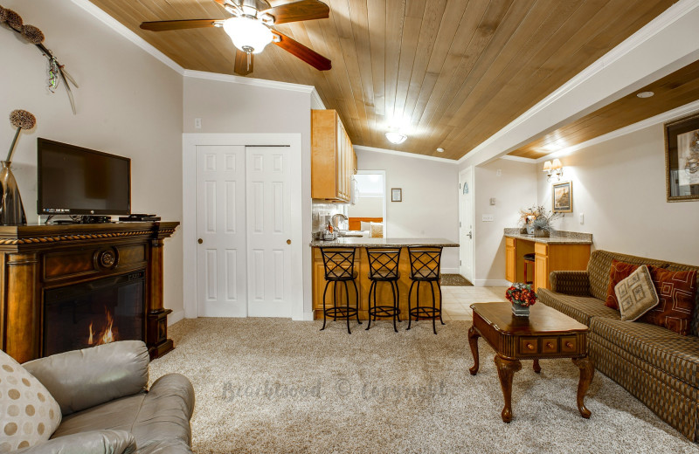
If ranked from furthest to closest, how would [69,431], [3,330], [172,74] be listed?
[172,74] > [3,330] > [69,431]

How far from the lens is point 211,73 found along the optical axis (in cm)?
382

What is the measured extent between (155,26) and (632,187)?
493 cm

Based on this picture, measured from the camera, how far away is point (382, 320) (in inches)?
152

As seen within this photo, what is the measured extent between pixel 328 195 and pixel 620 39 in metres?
2.86

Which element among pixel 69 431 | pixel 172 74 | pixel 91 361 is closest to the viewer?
pixel 69 431

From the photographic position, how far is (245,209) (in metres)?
3.93

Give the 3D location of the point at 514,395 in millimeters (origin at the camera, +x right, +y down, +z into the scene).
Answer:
(1160, 1190, 2221)

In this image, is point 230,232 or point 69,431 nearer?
point 69,431

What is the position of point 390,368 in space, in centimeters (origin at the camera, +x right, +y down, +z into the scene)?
(34, 118, 263)

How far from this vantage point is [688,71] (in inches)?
88.7

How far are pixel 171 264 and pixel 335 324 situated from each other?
6.67 feet

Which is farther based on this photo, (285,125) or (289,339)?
(285,125)

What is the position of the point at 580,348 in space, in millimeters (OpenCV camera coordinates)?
(1423, 751, 1942)

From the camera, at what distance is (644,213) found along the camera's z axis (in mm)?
3502

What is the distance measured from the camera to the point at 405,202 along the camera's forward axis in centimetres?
692

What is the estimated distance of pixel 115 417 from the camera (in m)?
1.29

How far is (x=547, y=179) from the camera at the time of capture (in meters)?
5.40

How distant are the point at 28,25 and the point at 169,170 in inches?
66.0

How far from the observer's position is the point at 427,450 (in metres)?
1.69

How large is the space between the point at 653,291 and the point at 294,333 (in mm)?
3192

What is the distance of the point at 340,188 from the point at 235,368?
97.2 inches

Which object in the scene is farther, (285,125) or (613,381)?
(285,125)
